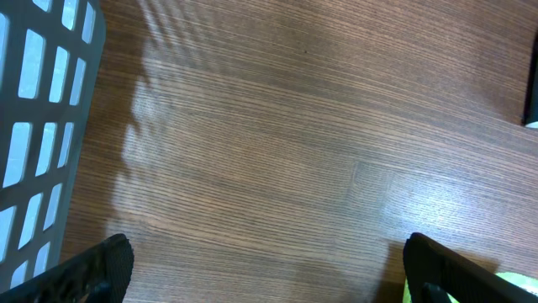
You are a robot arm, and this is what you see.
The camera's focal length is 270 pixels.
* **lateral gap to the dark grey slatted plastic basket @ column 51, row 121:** 121 millimeters to the left.
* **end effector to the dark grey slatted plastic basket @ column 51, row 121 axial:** 72 millimeters.
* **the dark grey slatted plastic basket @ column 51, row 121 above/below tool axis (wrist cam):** 21 millimeters up.
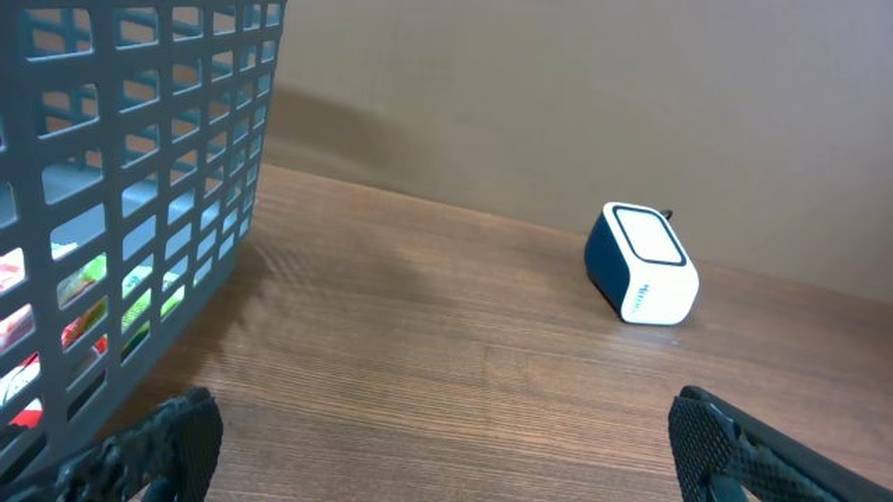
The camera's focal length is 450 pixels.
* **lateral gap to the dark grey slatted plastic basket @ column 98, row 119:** 121 millimeters to the left.
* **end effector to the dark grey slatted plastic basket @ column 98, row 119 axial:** 89 millimeters.
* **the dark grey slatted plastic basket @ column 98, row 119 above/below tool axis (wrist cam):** 45 millimeters up.
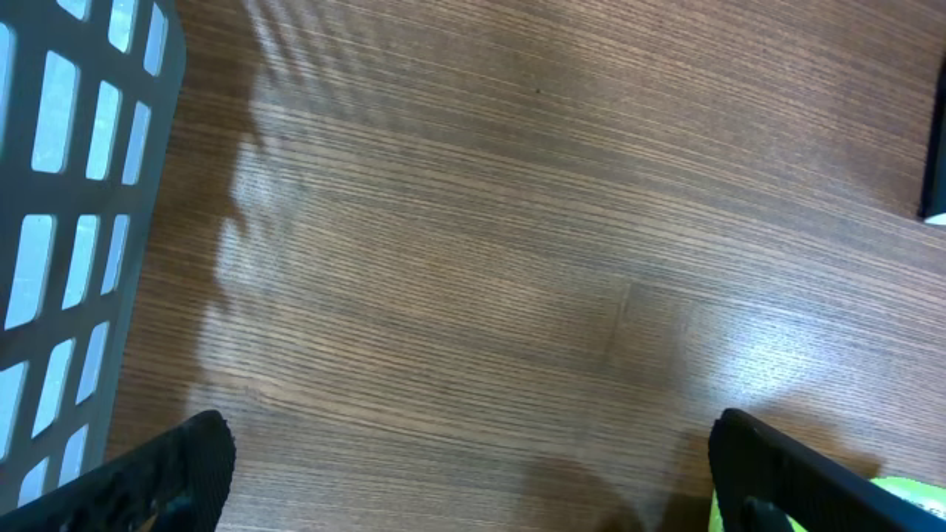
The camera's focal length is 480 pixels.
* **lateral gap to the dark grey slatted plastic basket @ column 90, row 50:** 109 millimeters to the left.
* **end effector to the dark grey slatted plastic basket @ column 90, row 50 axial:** 78 millimeters.
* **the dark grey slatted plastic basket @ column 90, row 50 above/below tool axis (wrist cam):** 68 millimeters up.
